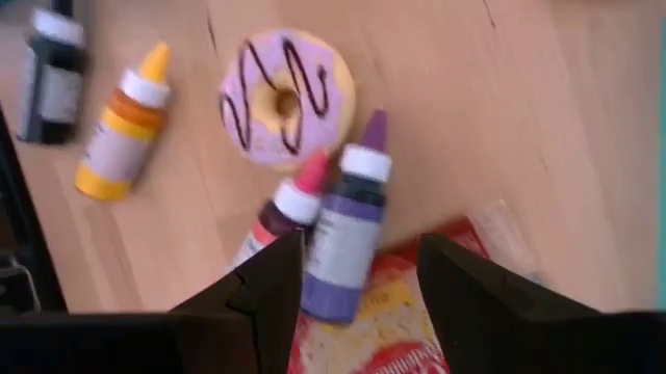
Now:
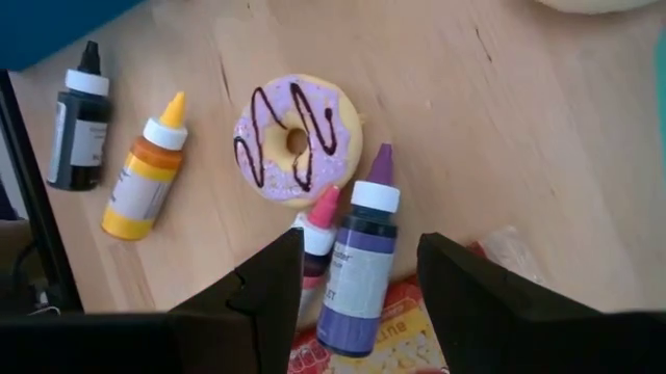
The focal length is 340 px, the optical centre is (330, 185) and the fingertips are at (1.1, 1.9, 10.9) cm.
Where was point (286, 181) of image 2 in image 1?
[274, 144]
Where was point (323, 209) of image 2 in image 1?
[310, 174]
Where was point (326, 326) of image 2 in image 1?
[310, 295]
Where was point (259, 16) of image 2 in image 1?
out of view
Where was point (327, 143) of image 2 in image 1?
[319, 107]
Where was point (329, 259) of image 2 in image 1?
[314, 225]
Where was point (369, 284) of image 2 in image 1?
[355, 254]
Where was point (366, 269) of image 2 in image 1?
[353, 239]
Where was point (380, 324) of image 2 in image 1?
[363, 294]
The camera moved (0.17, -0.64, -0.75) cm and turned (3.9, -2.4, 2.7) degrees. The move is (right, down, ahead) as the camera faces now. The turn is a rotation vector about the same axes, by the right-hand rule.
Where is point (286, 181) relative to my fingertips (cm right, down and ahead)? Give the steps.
In image 1: (274, 144)
Lens distortion: small
Corrected for the turn = (274, 144) rotated by (-3.9, 2.4, -2.7) degrees = (288, 170)
Parallax in y = 170 - 181 = -11 px
Pixels from centre = 170 - 185 = -15 px
Depth = (focal length · move down - pixels from centre · move ahead) / parallax = (340 · (-0.64) - (-15) · (-0.75)) / (-11) = (-217.6 - 11.25) / (-11) = -228.85 / (-11) = 20.8 cm
Right of the camera = (x - centre x) · depth / focal length = (286 - 330) · 20.8 / 340 = -2.7 cm
Down from the camera = (y - centre y) · depth / focal length = (181 - 185) · 20.8 / 340 = -0.2 cm
From the fingertips = (right, down, depth) - fingertips = (-2.7, -0.2, 20.8) - (1.1, 1.9, 10.9) = (-3.8, -2.1, 9.9) cm
If I closed now, would that point be between the fingertips? no
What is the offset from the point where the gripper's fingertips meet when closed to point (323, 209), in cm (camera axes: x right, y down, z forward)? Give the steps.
In image 1: (310, 174)
Lens distortion: small
Corrected for the turn = (310, 174) rotated by (-3.9, 2.4, -2.7) degrees = (324, 198)
Parallax in y = 198 - 209 = -11 px
Pixels from centre = 198 - 185 = 13 px
Depth = (focal length · move down - pixels from centre · move ahead) / parallax = (340 · (-0.64) - 13 · (-0.75)) / (-11) = (-217.6 - (-9.75)) / (-11) = -207.85 / (-11) = 18.9 cm
Right of the camera = (x - centre x) · depth / focal length = (323 - 330) · 18.9 / 340 = -0.4 cm
Down from the camera = (y - centre y) · depth / focal length = (209 - 185) · 18.9 / 340 = 1.3 cm
From the fingertips = (right, down, depth) - fingertips = (-0.4, 1.3, 18.9) - (1.1, 1.9, 10.9) = (-1.5, -0.6, 8.0) cm
If I closed now, would that point be between the fingertips? no
